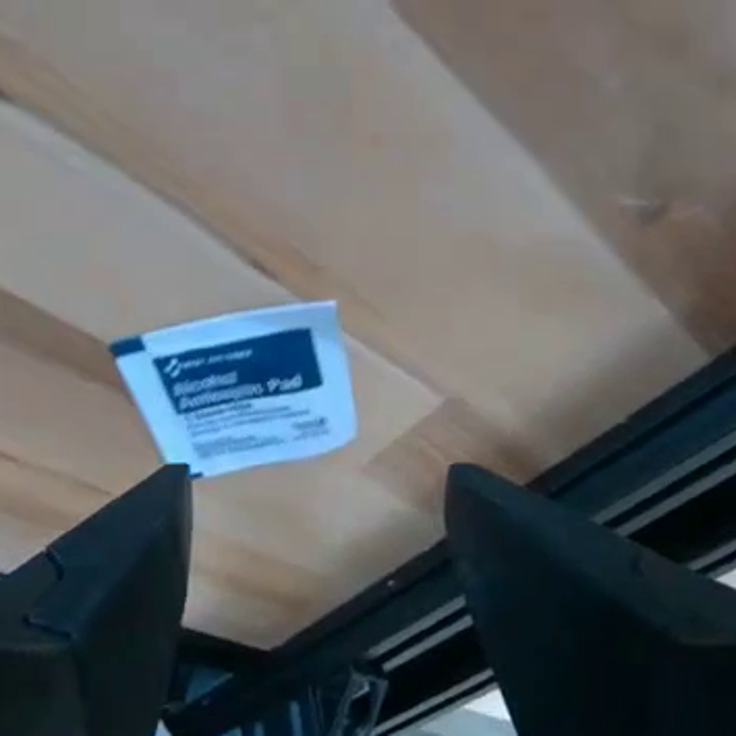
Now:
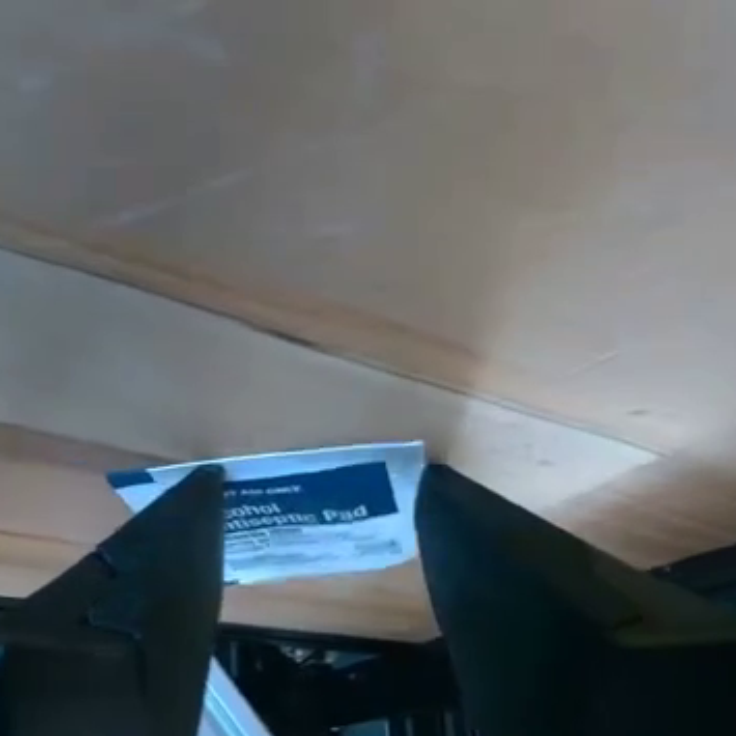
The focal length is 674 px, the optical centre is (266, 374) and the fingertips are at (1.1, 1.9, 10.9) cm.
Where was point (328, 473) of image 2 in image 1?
[271, 337]
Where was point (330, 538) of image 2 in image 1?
[274, 414]
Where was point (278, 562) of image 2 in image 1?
[234, 449]
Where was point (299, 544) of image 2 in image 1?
[251, 423]
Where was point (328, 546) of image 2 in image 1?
[273, 426]
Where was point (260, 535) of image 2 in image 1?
[221, 413]
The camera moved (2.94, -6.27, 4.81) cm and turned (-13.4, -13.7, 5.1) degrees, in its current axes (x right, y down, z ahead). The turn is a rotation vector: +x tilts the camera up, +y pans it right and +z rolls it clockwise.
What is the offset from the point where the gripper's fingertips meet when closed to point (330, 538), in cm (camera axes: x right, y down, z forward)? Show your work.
In image 1: (274, 414)
Lens distortion: small
With the camera's turn undone = (274, 414) rotated by (13.4, 13.7, -5.1) degrees = (437, 245)
Parallax in y = 245 - 538 = -293 px
Pixels from centre = 245 - 374 = -129 px
Depth = (focal length × move down - pixels from centre × move ahead) / parallax = (674 × (-6.27) - (-129) × 4.81) / (-293) = (-4225.98 - (-620.49)) / (-293) = -3605.49 / (-293) = 12.3 cm
Right of the camera = (x - centre x) × depth / focal length = (330 - 266) × 12.3 / 674 = 1.2 cm
Down from the camera = (y - centre y) × depth / focal length = (538 - 374) × 12.3 / 674 = 3.0 cm
Offset = (right, down, depth) - fingertips = (1.2, 3.0, 12.3) - (1.1, 1.9, 10.9) = (0.1, 1.1, 1.4) cm
Between the fingers? maybe
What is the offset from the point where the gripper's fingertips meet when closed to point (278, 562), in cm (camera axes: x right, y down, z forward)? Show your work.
In image 1: (234, 449)
Lens distortion: small
With the camera's turn undone = (234, 449) rotated by (13.4, 13.7, -5.1) degrees = (397, 285)
Parallax in y = 285 - 562 = -277 px
Pixels from centre = 285 - 374 = -89 px
Depth = (focal length × move down - pixels from centre × move ahead) / parallax = (674 × (-6.27) - (-89) × 4.81) / (-277) = (-4225.98 - (-428.09)) / (-277) = -3797.89 / (-277) = 13.7 cm
Right of the camera = (x - centre x) × depth / focal length = (278 - 266) × 13.7 / 674 = 0.2 cm
Down from the camera = (y - centre y) × depth / focal length = (562 - 374) × 13.7 / 674 = 3.8 cm
Offset = (right, down, depth) - fingertips = (0.2, 3.8, 13.7) - (1.1, 1.9, 10.9) = (-0.9, 1.9, 2.8) cm
Between the fingers? no
